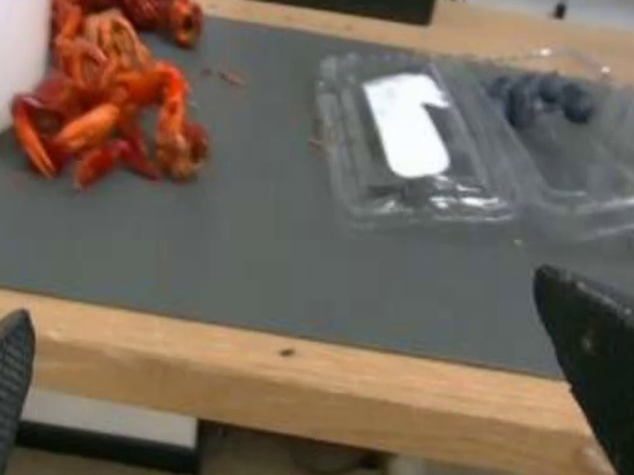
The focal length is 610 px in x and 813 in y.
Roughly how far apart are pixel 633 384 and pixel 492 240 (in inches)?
10.31

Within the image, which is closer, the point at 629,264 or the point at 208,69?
the point at 629,264

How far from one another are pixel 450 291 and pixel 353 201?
0.075 meters

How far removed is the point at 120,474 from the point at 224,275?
3.229ft

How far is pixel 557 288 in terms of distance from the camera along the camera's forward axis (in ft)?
0.389

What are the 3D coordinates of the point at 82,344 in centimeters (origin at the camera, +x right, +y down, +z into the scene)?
(-9.3, 3.2, 22.9)

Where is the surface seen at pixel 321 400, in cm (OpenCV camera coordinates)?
(0.1, 4.9, 24.2)

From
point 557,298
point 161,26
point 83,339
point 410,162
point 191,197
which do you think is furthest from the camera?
point 161,26

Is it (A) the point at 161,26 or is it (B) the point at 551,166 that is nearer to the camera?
(B) the point at 551,166

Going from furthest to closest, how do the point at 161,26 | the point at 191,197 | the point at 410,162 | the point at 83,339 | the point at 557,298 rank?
the point at 161,26
the point at 410,162
the point at 191,197
the point at 83,339
the point at 557,298

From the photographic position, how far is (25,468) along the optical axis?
3.593 feet

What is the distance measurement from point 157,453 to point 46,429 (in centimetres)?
22.3

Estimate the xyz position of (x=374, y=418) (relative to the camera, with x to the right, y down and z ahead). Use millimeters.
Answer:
(22, 55, 246)

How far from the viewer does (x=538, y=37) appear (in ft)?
2.533

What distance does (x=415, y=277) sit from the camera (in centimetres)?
31.0

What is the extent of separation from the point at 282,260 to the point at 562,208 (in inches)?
7.08

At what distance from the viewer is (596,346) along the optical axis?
106mm

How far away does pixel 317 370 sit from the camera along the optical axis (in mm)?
247

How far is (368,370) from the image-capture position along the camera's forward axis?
0.831 feet

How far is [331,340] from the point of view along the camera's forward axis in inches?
10.26

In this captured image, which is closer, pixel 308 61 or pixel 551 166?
pixel 551 166

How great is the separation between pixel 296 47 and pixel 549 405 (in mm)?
373

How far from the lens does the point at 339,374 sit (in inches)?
9.77
